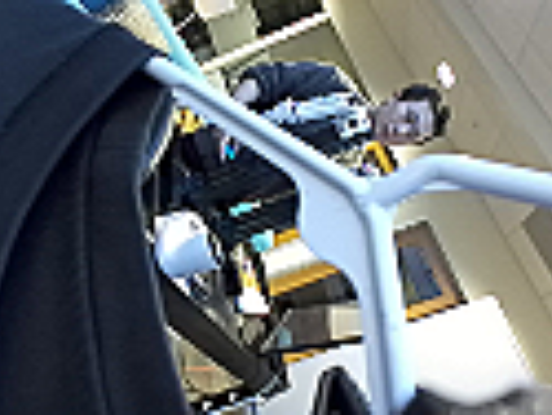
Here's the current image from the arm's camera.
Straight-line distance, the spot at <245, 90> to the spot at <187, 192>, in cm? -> around 38.7 cm
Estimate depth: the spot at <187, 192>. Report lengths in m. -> around 1.224 m
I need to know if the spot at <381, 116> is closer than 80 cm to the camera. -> no
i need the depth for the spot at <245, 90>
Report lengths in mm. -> around 1311 mm
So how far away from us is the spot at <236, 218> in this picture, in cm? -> around 139.9 cm
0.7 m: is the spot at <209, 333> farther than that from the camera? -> yes
